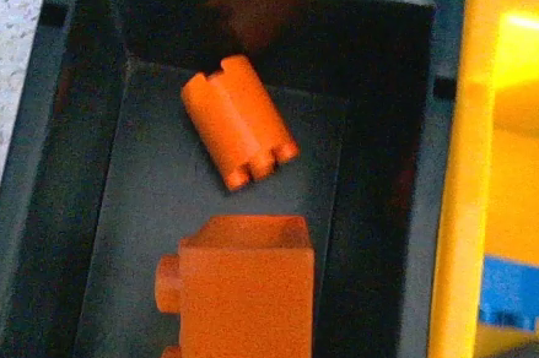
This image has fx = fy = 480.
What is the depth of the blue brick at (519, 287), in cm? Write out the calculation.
Actual size ≈ 2.4 cm
Opposite edges: (515, 326), (522, 264)
Size in pixels = sqrt((522 - 515)^2 + (326 - 264)^2) = 62 px
Distance = focal length * actual size / size in pixels = 480 * 2.4 / 62 = 18.6 cm
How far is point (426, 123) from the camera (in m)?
0.13
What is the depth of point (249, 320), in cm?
7.1
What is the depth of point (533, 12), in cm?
13.9
